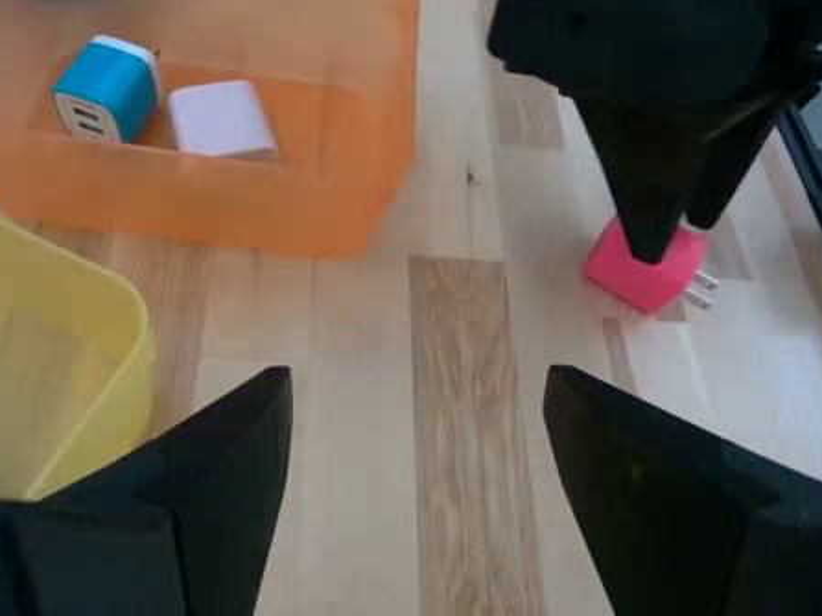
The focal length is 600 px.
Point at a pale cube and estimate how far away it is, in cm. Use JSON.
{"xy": [223, 118], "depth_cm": 26.5}
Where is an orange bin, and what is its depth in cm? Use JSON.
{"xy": [201, 196], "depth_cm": 22.8}
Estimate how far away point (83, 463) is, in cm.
17.7
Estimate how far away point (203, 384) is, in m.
0.236
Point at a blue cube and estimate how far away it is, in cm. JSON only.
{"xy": [107, 89], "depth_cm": 25.3}
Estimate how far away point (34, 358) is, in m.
0.230
